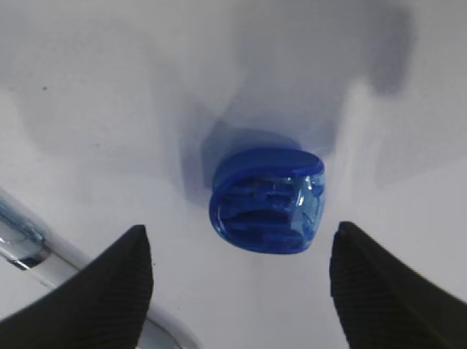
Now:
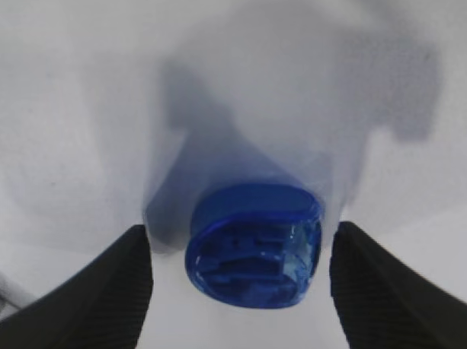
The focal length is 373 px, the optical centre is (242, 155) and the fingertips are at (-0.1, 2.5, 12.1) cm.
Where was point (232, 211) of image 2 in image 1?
[249, 166]
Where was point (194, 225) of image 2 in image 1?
[216, 181]
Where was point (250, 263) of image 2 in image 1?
[263, 214]
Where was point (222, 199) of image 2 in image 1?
[241, 159]
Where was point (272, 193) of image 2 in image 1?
[283, 153]
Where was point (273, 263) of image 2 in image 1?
[284, 214]
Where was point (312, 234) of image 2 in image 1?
[318, 189]
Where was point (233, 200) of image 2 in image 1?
[250, 159]
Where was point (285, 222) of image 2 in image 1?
[293, 176]
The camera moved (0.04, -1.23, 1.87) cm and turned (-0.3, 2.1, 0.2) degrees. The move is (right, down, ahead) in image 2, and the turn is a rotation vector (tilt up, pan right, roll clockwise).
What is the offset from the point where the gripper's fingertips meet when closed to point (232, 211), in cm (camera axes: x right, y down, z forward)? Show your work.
Match in image 1: (249, 166)
Lens distortion: small
With the camera's turn undone = (249, 166) rotated by (0.3, -2.1, -0.2) degrees = (235, 164)
Disparity in y = 164 - 211 = -47 px
Pixels from centre = 164 - 155 = 9 px
Depth = (focal length * move down - pixels from centre * move ahead) / disparity = (373 * (-1.23) - 9 * 1.87) / (-47) = (-458.79 - 16.83) / (-47) = -475.62 / (-47) = 10.1 cm
Right of the camera = (x - centre x) * depth / focal length = (232 - 242) * 10.1 / 373 = -0.3 cm
Down from the camera = (y - centre y) * depth / focal length = (211 - 155) * 10.1 / 373 = 1.5 cm
From the fingertips = (right, down, depth) - fingertips = (-0.3, 1.5, 10.1) - (-0.1, 2.5, 12.1) = (-0.2, -1.0, -2.0) cm
Between the fingers? maybe
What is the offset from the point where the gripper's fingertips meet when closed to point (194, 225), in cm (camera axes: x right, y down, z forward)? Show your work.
Match in image 1: (216, 181)
Lens distortion: small
With the camera's turn undone = (216, 181) rotated by (0.3, -2.1, -0.2) degrees = (202, 179)
Disparity in y = 179 - 225 = -46 px
Pixels from centre = 179 - 155 = 24 px
Depth = (focal length * move down - pixels from centre * move ahead) / disparity = (373 * (-1.23) - 24 * 1.87) / (-46) = (-458.79 - 44.88) / (-46) = -503.67 / (-46) = 10.9 cm
Right of the camera = (x - centre x) * depth / focal length = (194 - 242) * 10.9 / 373 = -1.4 cm
Down from the camera = (y - centre y) * depth / focal length = (225 - 155) * 10.9 / 373 = 2.0 cm
From the fingertips = (right, down, depth) - fingertips = (-1.4, 2.0, 10.9) - (-0.1, 2.5, 12.1) = (-1.3, -0.5, -1.2) cm
Between the fingers? yes
